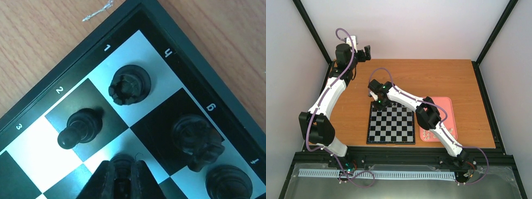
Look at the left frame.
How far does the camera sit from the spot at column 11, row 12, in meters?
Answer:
I'd say 0.115 m.
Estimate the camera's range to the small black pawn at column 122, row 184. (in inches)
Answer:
It's about 3.3 in away.
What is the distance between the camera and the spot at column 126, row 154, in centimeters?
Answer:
About 10.5 cm from the camera.
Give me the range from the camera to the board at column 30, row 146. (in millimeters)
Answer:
Approximately 110 mm.
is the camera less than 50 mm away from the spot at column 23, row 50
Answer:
No.
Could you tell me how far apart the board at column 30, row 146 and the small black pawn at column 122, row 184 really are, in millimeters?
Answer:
Looks like 57 mm.
